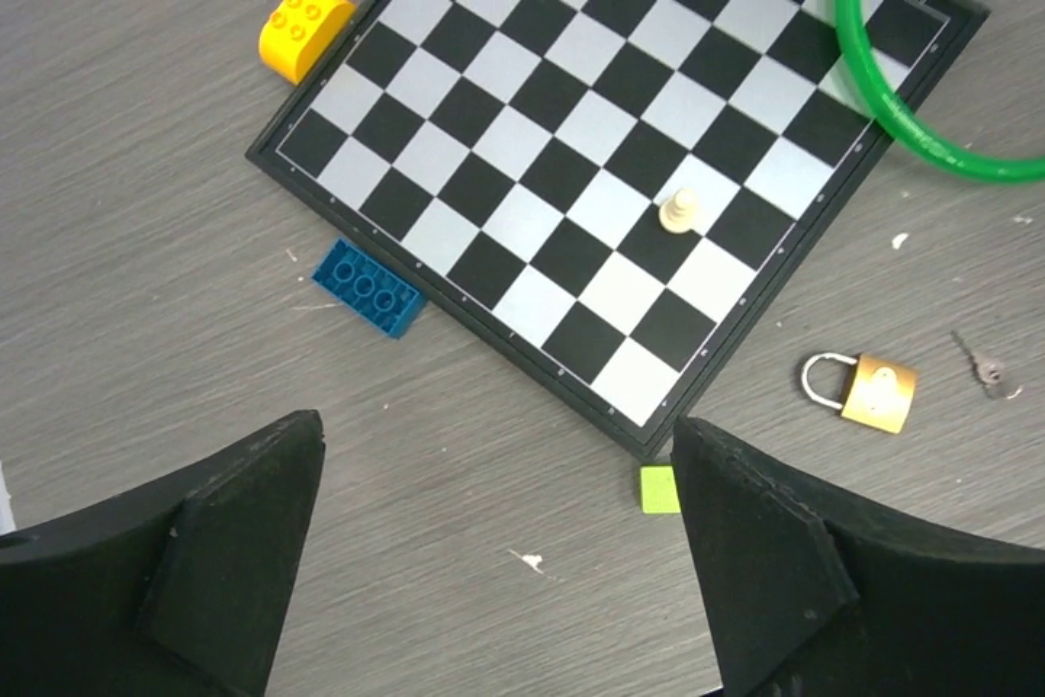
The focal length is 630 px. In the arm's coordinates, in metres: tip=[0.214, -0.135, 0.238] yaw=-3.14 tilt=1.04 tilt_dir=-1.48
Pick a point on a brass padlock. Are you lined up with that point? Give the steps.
Brass padlock: at (875, 405)
Where the gripper would land, going straight down: (554, 444)
Offset right in the picture ~ 0.176 m
Offset up in the picture ~ 0.020 m
Picture right, in the arm's axes = (cos(yaw), sin(yaw)) = (cos(-3.14), sin(-3.14)) = (-1.000, -0.002)
Picture up, in the arm's axes = (-sin(yaw), cos(yaw)) = (0.002, -1.000)
Move = offset right * picture right + offset up * picture up = 0.176 * (-1.000, -0.002) + 0.020 * (0.002, -1.000) = (-0.176, -0.020) m
New position = tip + move = (0.214, -0.135) + (-0.176, -0.020) = (0.038, -0.155) m
Distance to move = sqrt((-0.176)**2 + (-0.020)**2) = 0.177 m
Lined up (within 0.02 m)? 0.177 >= 0.02, so no
